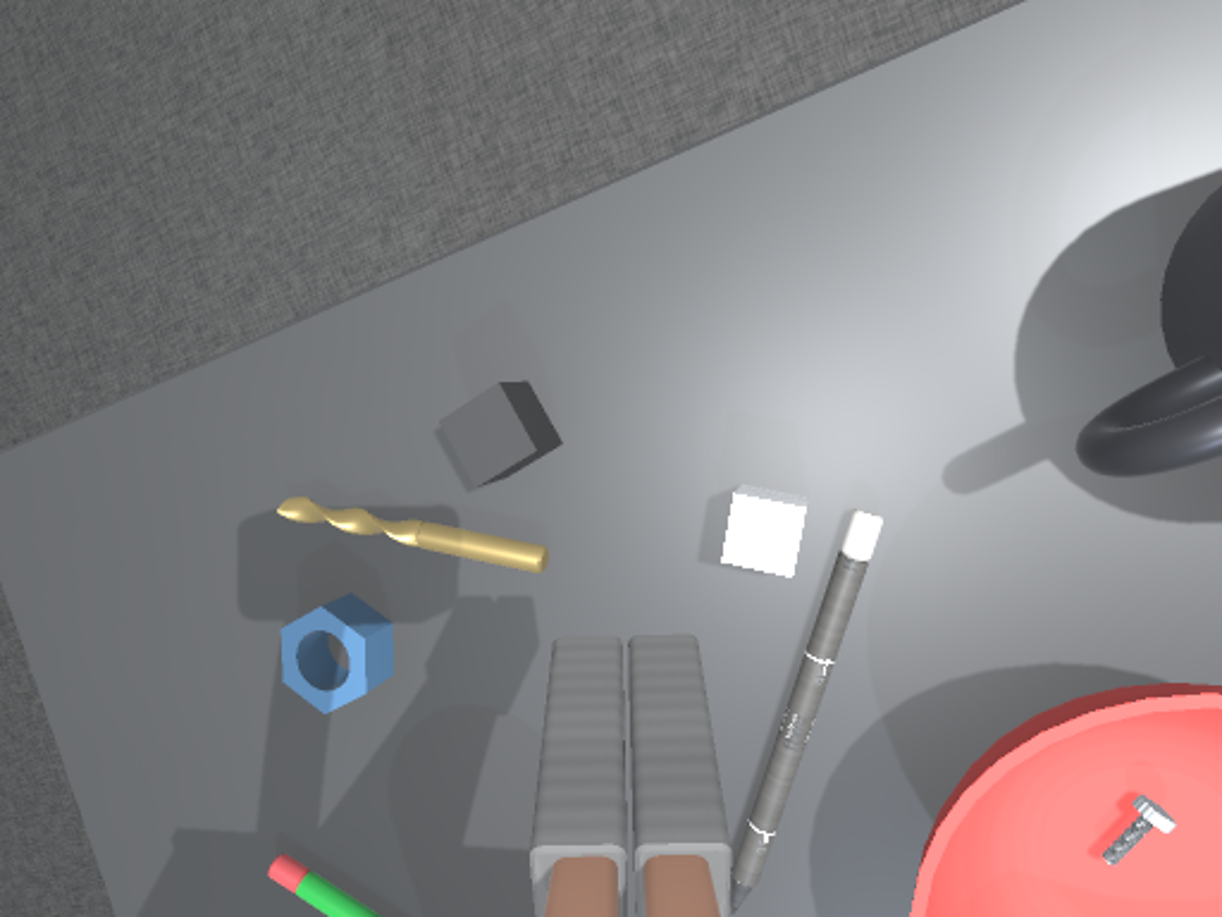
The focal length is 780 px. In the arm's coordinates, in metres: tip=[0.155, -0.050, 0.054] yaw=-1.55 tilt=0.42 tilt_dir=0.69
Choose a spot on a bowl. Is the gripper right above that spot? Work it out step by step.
Bowl: at (1084, 810)
Where the gripper would land: (728, 533)
Error right in the image: about 0.093 m
Error up in the image: about -0.076 m
Image right, in the arm's axes = (cos(yaw), sin(yaw)) = (cos(-1.55), sin(-1.55)) = (0.021, -1.000)
Image up, in the arm's axes = (-sin(yaw), cos(yaw)) = (1.000, 0.021)
Move = error right * image right + error up * image up = 0.093 * (0.021, -1.000) + (-0.076) * (1.000, 0.021) = (-0.074, -0.095) m
Goal = tip + move = (0.155, -0.050) + (-0.074, -0.095) = (0.081, -0.145) m
Length of the move = sqrt((-0.074)^2 + (-0.095)^2) = 0.120 m
Lined up (within 0.02 m)? 0.120 >= 0.02, so no
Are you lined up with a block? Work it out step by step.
Block: at (764, 528)
Where the gripper would land: (728, 533)
Error right in the image: about 0.010 m
Error up in the image: about 0.002 m
Image right, in the arm's axes = (cos(yaw), sin(yaw)) = (cos(-1.55), sin(-1.55)) = (0.021, -1.000)
Image up, in the arm's axes = (-sin(yaw), cos(yaw)) = (1.000, 0.021)
Move = error right * image right + error up * image up = 0.010 * (0.021, -1.000) + 0.002 * (1.000, 0.021) = (0.002, -0.010) m
Goal = tip + move = (0.155, -0.050) + (0.002, -0.010) = (0.157, -0.060) m
Length of the move = sqrt(0.002^2 + (-0.010)^2) = 0.010 m
Lined up (within 0.02 m)? 0.010 < 0.02, so yes
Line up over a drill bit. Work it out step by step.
Drill bit: at (423, 536)
Where the gripper would land: (728, 533)
Error right in the image: about -0.099 m
Error up in the image: about -0.007 m
Image right, in the arm's axes = (cos(yaw), sin(yaw)) = (cos(-1.55), sin(-1.55)) = (0.021, -1.000)
Image up, in the arm's axes = (-sin(yaw), cos(yaw)) = (1.000, 0.021)
Move = error right * image right + error up * image up = -0.099 * (0.021, -1.000) + (-0.007) * (1.000, 0.021) = (-0.009, 0.099) m
Goal = tip + move = (0.155, -0.050) + (-0.009, 0.099) = (0.146, 0.049) m
Length of the move = sqrt((-0.009)^2 + 0.099^2) = 0.099 m
Already lined up (within 0.02 m)? 0.099 >= 0.02, so no
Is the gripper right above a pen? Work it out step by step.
Pen: at (805, 700)
Where the gripper would land: (728, 533)
Error right in the image: about 0.021 m
Error up in the image: about -0.050 m
Image right, in the arm's axes = (cos(yaw), sin(yaw)) = (cos(-1.55), sin(-1.55)) = (0.021, -1.000)
Image up, in the arm's axes = (-sin(yaw), cos(yaw)) = (1.000, 0.021)
Move = error right * image right + error up * image up = 0.021 * (0.021, -1.000) + (-0.050) * (1.000, 0.021) = (-0.050, -0.022) m
Goal = tip + move = (0.155, -0.050) + (-0.050, -0.022) = (0.105, -0.072) m
Length of the move = sqrt((-0.050)^2 + (-0.022)^2) = 0.055 m
Lined up (within 0.02 m)? 0.055 >= 0.02, so no
